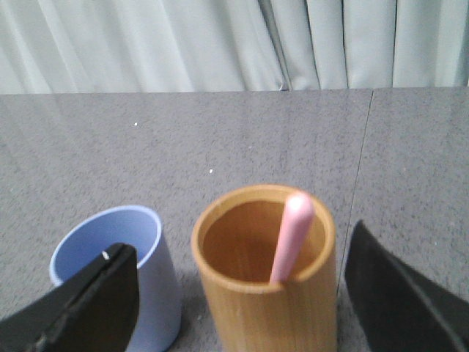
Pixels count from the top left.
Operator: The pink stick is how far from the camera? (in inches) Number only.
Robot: 4
